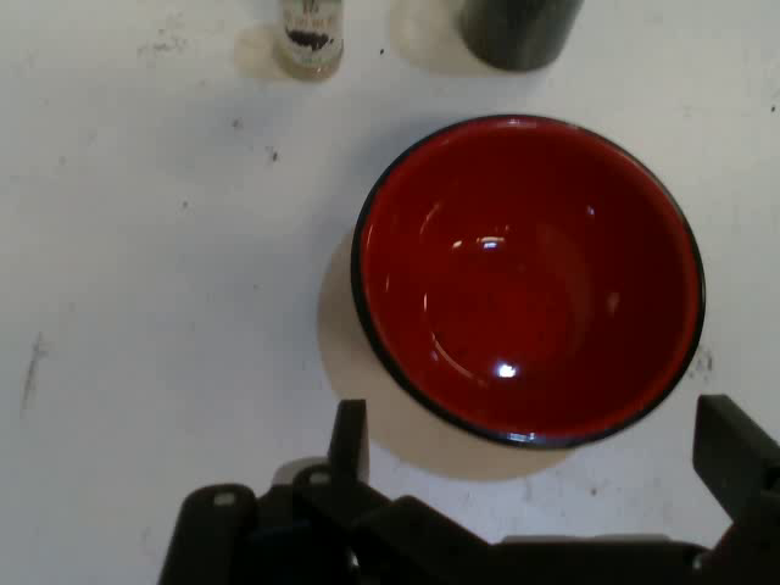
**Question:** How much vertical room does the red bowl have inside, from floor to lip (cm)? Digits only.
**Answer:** 5.7

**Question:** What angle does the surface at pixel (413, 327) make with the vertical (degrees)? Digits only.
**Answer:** 38

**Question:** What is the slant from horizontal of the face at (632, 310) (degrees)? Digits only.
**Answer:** 61

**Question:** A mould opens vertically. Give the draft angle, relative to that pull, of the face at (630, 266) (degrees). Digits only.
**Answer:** 25

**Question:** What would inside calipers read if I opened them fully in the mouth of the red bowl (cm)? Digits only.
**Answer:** 14.6

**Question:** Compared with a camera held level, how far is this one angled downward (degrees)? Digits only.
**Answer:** 68

